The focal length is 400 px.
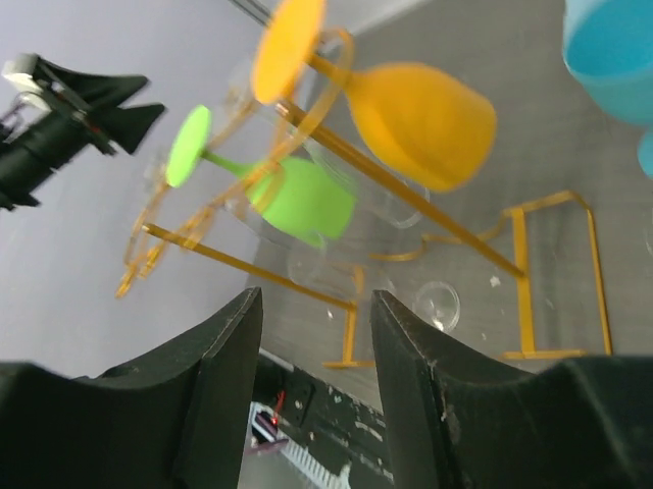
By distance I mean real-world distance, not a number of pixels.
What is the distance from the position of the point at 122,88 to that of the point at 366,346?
45.7 centimetres

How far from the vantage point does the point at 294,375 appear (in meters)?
0.665

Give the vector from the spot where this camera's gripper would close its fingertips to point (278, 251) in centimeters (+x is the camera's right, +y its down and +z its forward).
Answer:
(-8.9, -1.4, 70.1)

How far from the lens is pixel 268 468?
64.2cm

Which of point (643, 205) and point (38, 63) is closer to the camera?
point (643, 205)

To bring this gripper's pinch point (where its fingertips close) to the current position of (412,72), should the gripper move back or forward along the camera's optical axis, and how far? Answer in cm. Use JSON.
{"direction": "forward", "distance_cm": 12.4}

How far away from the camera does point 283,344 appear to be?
72.5 cm

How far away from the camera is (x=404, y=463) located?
9.0 cm

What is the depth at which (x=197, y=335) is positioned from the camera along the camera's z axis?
0.320 ft

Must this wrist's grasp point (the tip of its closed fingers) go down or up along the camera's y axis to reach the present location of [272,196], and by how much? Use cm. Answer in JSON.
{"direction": "up", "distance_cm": 6.8}

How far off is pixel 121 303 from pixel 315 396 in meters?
0.467

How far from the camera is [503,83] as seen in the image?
532 millimetres

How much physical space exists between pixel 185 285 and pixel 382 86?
0.743m

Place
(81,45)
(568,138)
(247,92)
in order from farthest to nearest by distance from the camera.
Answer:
(81,45)
(568,138)
(247,92)

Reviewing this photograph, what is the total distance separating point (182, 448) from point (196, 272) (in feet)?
2.897

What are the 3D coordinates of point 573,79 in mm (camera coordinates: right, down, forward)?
(291, -195, 456)

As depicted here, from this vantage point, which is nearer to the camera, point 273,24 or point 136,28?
point 273,24

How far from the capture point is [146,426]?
0.174 feet

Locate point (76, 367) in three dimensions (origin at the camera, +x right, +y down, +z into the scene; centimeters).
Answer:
(-48.2, 23.2, 78.0)

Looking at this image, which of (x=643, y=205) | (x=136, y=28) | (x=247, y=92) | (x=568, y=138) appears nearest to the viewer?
(x=247, y=92)

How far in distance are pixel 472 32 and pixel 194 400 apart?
694 millimetres

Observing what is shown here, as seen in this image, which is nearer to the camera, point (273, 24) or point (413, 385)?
point (413, 385)

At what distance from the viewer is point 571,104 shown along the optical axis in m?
0.448

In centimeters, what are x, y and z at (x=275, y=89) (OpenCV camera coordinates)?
(-2.6, -9.2, 23.0)

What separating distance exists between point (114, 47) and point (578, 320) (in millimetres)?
896

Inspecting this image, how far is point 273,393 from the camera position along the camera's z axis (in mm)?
660

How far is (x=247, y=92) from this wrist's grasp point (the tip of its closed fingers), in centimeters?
19.3
